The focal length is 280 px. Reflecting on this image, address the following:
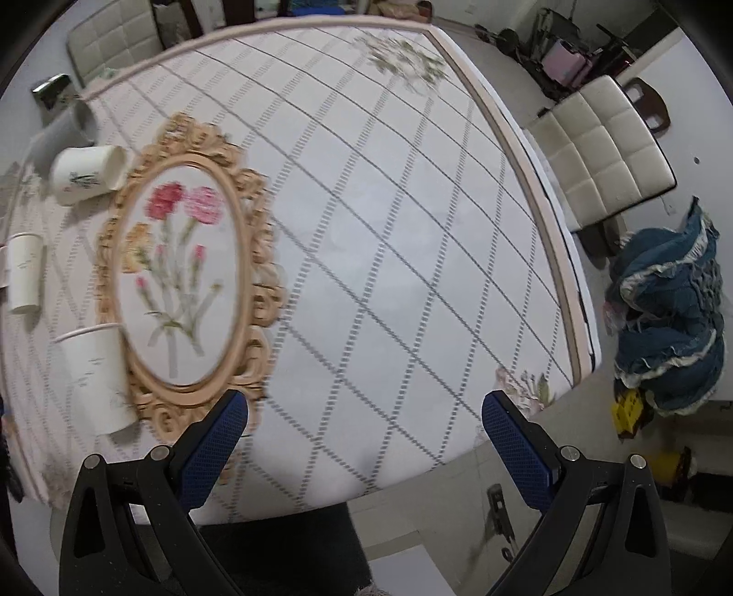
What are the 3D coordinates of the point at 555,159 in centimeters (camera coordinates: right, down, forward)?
(62.4, -49.7, 66.6)

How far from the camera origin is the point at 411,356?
243mm

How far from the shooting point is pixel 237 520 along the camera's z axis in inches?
7.65

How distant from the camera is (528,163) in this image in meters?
0.306

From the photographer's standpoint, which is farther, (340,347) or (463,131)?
(463,131)

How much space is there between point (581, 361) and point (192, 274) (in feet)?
1.474

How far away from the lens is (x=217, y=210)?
0.227 meters

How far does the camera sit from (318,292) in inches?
9.27

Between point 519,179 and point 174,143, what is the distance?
42.3 cm

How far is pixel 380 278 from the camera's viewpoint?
0.247m

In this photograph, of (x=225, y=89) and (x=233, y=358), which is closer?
(x=233, y=358)

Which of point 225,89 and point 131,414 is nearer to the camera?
point 131,414

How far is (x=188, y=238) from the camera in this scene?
0.219 metres

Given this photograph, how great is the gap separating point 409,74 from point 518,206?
24.2cm

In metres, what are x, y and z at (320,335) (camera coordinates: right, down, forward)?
(-0.036, 0.020, 0.232)

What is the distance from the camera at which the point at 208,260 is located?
0.724ft

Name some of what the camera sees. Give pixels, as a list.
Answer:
- padded white chair [605,147]

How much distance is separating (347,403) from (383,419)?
0.034 metres
